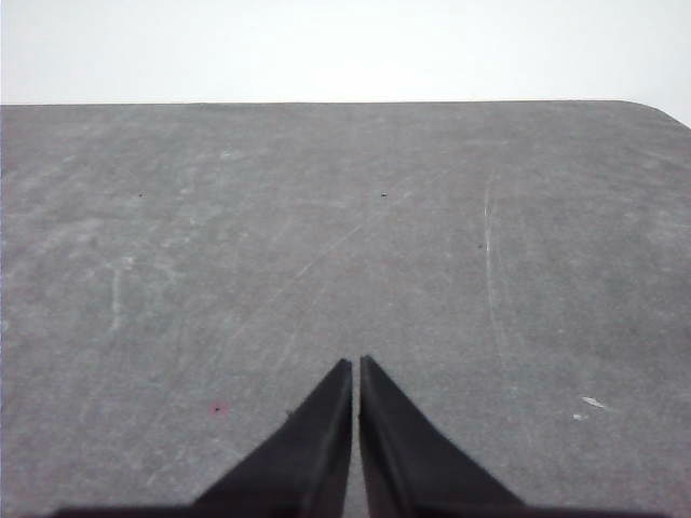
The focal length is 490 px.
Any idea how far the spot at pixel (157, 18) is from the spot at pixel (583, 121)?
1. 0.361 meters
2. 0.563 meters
2
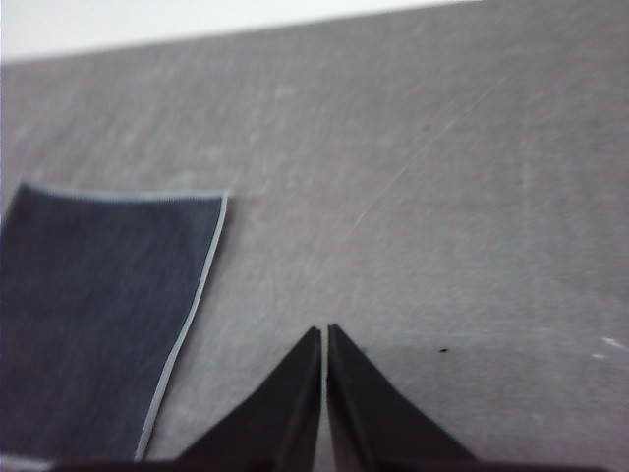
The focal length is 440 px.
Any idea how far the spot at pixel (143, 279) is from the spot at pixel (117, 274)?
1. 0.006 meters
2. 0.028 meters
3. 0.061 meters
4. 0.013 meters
2
